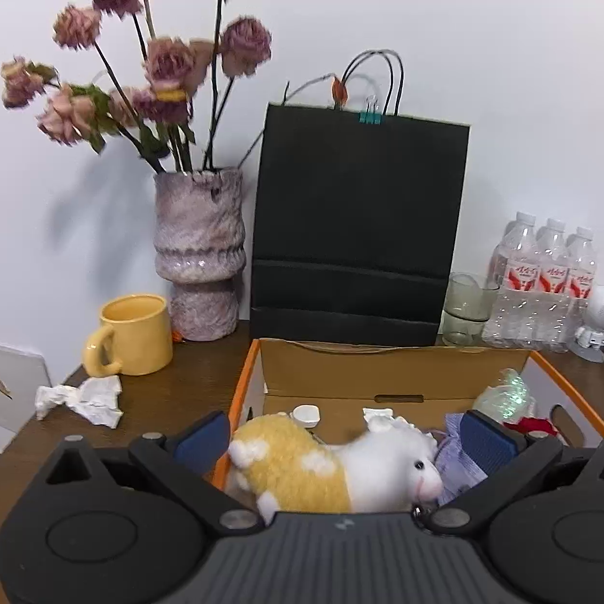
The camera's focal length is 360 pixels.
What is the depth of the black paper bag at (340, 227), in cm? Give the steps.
True size ≈ 24.8 cm
Endpoints: (255, 219), (454, 239)
Apparent size = √((454 − 255)² + (239 − 219)²) = 200 px
Depth = focal length × true size / apparent size = 360 × 24.8 / 200 = 44.6 cm
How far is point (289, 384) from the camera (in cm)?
39.2
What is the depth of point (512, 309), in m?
0.54
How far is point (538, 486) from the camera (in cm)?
7.4
